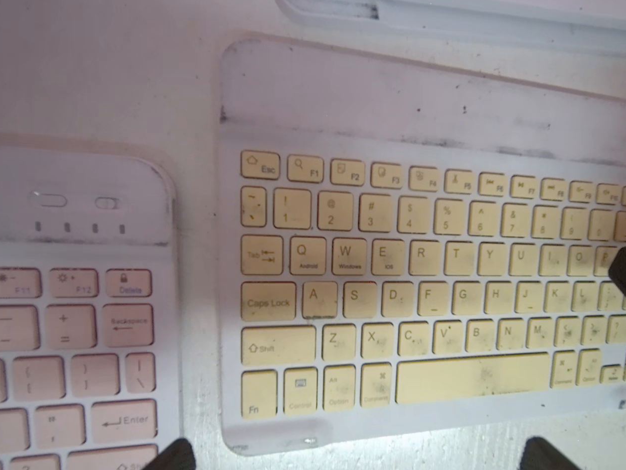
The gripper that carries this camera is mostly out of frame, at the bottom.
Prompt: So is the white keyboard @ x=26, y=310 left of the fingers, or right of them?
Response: Left

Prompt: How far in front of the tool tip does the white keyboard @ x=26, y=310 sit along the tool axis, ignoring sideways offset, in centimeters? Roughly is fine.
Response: 3 cm

